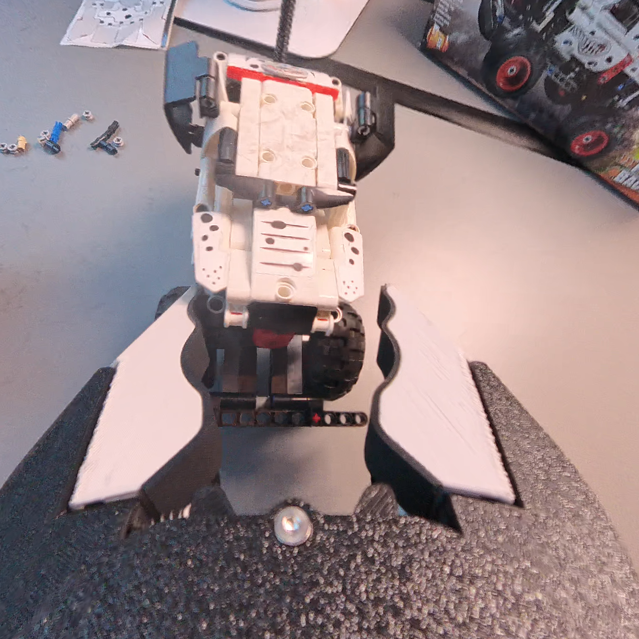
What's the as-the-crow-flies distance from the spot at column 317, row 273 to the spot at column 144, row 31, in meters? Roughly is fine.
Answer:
About 0.38 m apart.
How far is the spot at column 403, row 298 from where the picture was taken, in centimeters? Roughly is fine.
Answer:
Looks like 12 cm.
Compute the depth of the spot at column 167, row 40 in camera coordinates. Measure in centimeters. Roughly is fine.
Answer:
Depth: 31 cm.
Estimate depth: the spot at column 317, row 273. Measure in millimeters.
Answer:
114 mm, roughly.
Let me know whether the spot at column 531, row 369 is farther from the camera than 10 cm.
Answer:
yes
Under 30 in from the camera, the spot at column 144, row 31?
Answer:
yes
